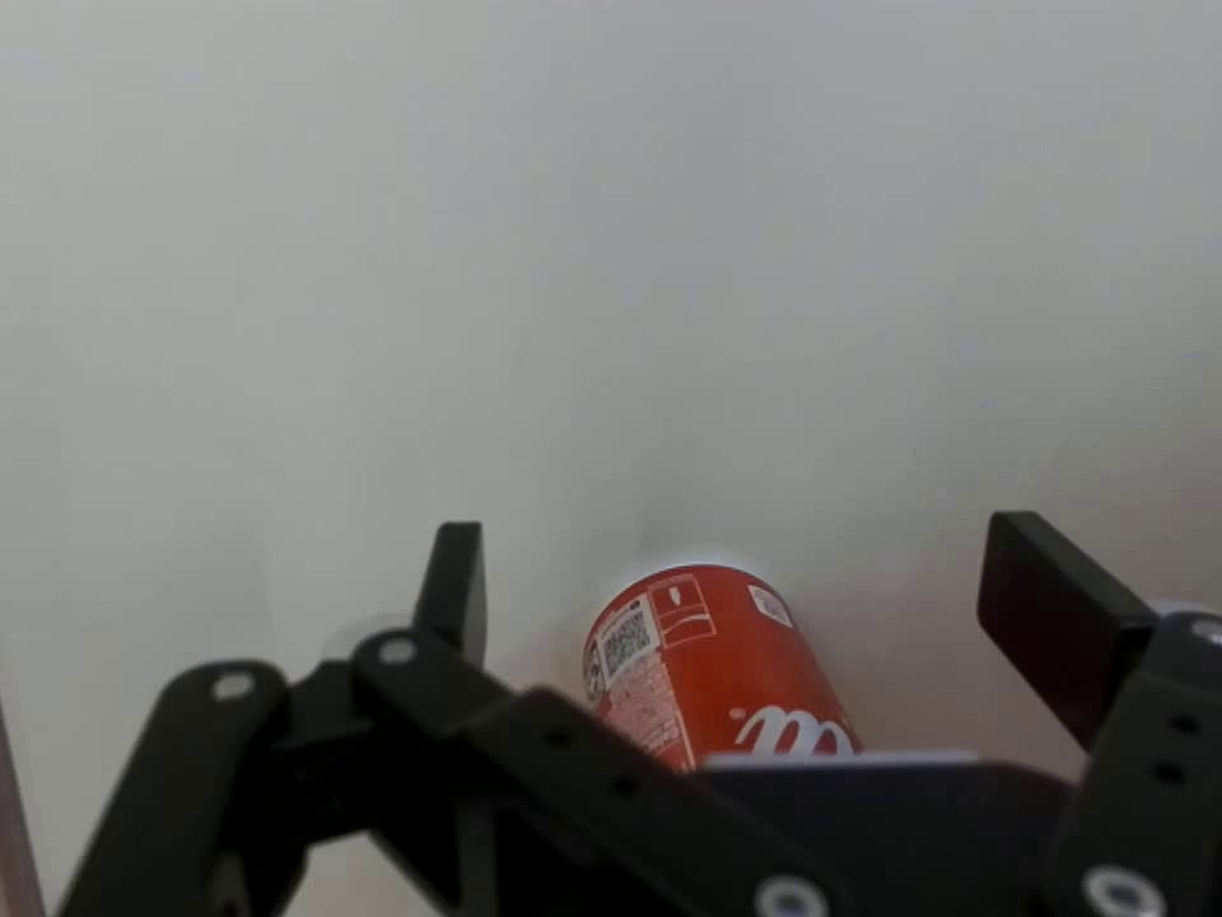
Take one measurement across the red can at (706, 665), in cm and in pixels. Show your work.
Actual size ≈ 5.4 cm
Edges: (586, 678), (812, 654)
Size in the image = √((812 − 586)² + (678 − 654)²) = 227 px
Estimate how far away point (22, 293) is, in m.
0.192
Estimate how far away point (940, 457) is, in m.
0.224
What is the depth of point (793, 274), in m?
0.203
